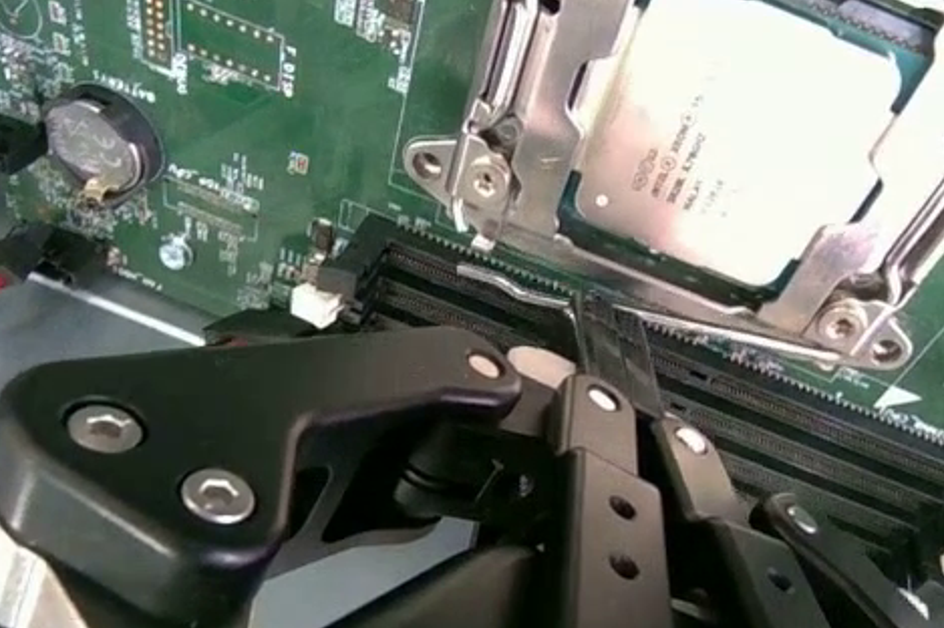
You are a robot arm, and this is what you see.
- If the image were wrongly displayed as its mirror image, which way would one look from the thin lever rod at x=510, y=284 to find the cpu at x=737, y=133, left or right?
= left
- To wedge a folded napkin into the gap between the thin lever rod at x=510, y=284 and the cpu at x=737, y=133, which side of the cpu at x=737, y=133 should it go against, from the camera's view: left or right?
= left
- With y measured upward from the image's bottom edge, is the y of the cpu at x=737, y=133 greater than the y of the thin lever rod at x=510, y=284?
= yes
